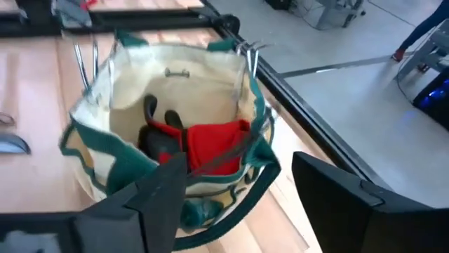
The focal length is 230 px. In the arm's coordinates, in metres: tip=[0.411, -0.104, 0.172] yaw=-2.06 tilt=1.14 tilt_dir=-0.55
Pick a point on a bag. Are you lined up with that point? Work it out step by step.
Bag: pixel (201, 83)
Going straight down, the gripper lands at: (223, 223)
Error right in the image ≈ -0.027 m
Error up in the image ≈ 0.160 m
Image right, in the arm's axes = (cos(yaw), sin(yaw)) = (cos(-2.06), sin(-2.06)) = (-0.470, -0.883)
Image up, in the arm's axes = (-sin(yaw), cos(yaw)) = (0.883, -0.470)
Move = error right · image right + error up · image up = -0.027 · (-0.470, -0.883) + 0.160 · (0.883, -0.470) = (0.154, -0.051) m
New position = tip + move = (0.411, -0.104) + (0.154, -0.051) = (0.565, -0.155) m
Distance to move = √(0.154² + (-0.051)²) = 0.162 m
Lined up (within 0.02 m)? 0.162 ≥ 0.02, so no
